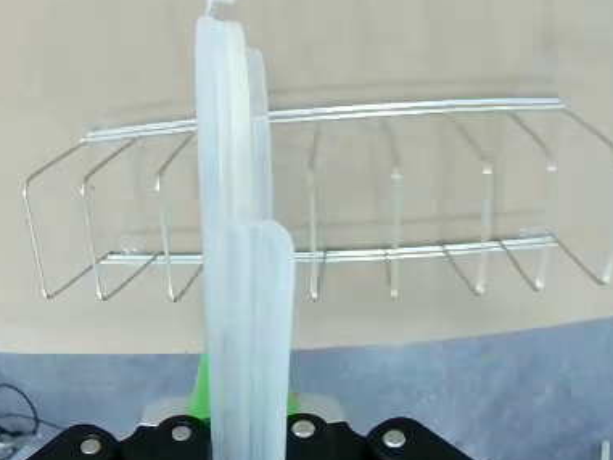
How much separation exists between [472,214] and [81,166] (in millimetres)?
258

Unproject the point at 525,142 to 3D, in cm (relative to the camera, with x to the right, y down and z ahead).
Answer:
(13.7, -5.3, 34.5)

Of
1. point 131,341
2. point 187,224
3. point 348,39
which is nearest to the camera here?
point 348,39

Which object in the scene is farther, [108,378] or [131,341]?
[108,378]

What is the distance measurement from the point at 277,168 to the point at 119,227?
0.117m

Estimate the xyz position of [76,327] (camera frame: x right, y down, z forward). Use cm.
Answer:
(-17.2, 7.5, 41.3)

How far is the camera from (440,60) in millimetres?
331

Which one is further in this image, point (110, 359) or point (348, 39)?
point (110, 359)

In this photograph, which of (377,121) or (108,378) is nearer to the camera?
(377,121)

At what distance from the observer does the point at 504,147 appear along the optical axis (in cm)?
34.6

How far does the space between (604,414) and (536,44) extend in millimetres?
1439

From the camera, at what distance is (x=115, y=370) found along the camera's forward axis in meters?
1.533

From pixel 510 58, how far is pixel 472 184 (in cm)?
8.1

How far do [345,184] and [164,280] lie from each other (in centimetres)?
14.0

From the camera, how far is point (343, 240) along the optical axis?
0.375 meters

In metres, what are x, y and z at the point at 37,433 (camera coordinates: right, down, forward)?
(-0.843, 0.671, 1.662)

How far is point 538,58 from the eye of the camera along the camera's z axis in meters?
0.327

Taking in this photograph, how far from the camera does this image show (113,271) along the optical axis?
393mm

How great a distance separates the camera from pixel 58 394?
62.64 inches

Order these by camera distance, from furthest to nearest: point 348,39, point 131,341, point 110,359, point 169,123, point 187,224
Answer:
point 110,359, point 131,341, point 187,224, point 169,123, point 348,39

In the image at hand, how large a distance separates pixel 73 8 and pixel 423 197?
0.252 metres

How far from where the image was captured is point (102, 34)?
13.19 inches

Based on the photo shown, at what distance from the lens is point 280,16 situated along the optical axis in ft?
1.073
